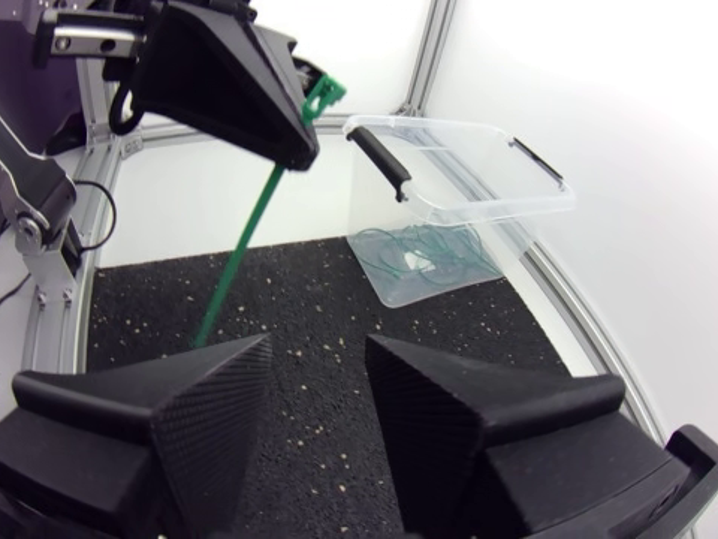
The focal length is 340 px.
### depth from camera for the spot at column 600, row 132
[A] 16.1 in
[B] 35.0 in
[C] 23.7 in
[A]

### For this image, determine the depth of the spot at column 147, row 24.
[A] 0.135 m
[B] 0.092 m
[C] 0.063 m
[B]

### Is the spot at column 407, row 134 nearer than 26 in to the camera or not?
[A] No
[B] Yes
[B]

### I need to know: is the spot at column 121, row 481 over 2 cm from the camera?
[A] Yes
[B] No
[A]

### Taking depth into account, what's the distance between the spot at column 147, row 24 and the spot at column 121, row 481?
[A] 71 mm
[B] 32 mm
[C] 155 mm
[C]

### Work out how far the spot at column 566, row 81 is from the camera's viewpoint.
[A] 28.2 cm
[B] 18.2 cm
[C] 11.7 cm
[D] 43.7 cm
[D]

